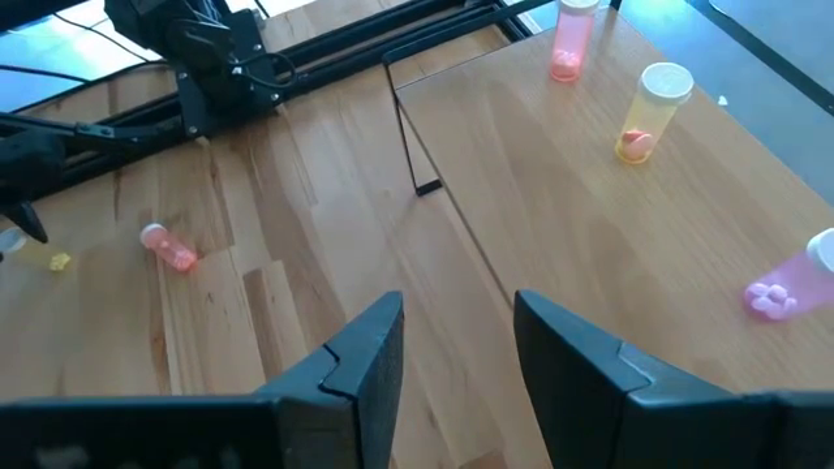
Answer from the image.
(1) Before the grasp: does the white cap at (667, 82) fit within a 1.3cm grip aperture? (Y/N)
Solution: N.
